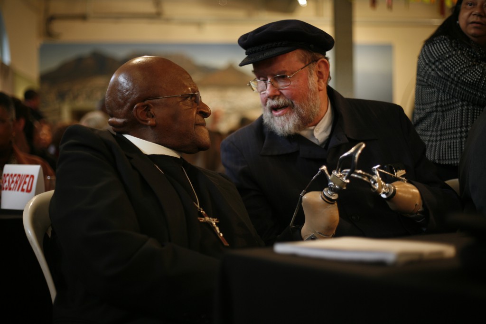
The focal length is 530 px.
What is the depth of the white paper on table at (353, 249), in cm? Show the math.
Edge pixels: (273, 246), (455, 255)
Real size ≈ 33.3 cm
Size in the image = √((455 - 273)² + (255 - 246)²) = 182 px
Distance from the camera = focal length · real size / size in the image = 530 · 33.3 / 182 = 97.0 cm
